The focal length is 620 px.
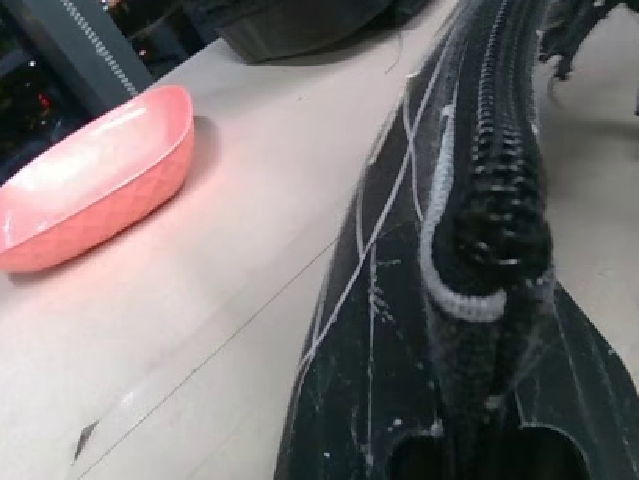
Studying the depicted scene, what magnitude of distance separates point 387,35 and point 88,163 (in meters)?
0.22

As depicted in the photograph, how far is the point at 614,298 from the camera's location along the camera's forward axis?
15.5 cm

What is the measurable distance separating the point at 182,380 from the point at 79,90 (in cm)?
70.7

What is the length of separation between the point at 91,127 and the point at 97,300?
0.16 m

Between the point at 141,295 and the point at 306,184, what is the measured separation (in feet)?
0.30

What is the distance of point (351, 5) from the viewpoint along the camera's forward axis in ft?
1.22

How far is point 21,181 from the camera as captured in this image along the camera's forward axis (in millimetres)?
411

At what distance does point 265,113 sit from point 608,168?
0.848ft

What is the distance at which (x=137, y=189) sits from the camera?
1.105 ft

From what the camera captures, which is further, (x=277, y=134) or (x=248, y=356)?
(x=277, y=134)

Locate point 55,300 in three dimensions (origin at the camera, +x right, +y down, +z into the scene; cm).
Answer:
(-13.9, 3.1, 34.2)

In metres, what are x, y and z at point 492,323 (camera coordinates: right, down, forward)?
(0.017, 0.008, 0.058)

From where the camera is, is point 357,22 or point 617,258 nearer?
point 617,258

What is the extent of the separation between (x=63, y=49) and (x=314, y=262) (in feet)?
2.21

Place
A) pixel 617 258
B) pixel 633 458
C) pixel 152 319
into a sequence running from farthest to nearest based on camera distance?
pixel 152 319
pixel 617 258
pixel 633 458

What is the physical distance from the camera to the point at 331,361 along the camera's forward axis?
65mm

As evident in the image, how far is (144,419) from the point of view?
0.22m

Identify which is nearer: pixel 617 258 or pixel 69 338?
pixel 617 258

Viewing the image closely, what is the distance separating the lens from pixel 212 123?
444mm

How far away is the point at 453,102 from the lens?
0.07 meters

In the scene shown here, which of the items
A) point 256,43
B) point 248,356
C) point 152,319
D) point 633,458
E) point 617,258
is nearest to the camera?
point 633,458

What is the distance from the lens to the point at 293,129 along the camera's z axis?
36.5 centimetres

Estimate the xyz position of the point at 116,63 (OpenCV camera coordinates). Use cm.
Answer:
(-26.4, -23.2, 82.1)
